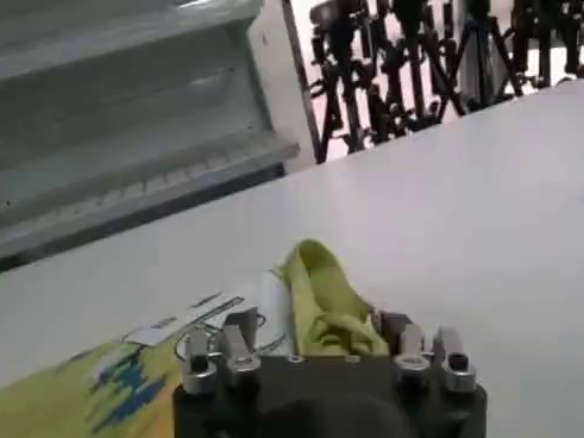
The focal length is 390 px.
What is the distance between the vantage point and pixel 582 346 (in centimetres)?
20.7

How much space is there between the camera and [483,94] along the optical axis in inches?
55.50

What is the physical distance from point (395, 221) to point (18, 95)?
3.979 feet

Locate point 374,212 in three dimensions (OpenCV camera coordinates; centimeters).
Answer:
(8.8, -0.7, 42.1)

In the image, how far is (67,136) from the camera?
119.6cm

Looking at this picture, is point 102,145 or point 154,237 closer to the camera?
point 154,237

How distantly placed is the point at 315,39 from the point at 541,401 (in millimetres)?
1300

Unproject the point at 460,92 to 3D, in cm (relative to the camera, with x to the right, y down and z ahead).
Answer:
(64.5, -48.3, 149.7)

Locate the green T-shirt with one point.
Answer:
(321, 304)

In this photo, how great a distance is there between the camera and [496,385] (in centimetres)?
19.9

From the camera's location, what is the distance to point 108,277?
1.429ft

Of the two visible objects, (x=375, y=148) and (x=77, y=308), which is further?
(x=375, y=148)

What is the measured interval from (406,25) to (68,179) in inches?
46.25

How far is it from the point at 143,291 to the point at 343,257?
0.199 m

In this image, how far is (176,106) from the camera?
4.170 ft

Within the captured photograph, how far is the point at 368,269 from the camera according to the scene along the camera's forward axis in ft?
1.064

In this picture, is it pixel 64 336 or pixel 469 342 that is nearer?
pixel 469 342

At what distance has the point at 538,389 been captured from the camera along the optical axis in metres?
0.191
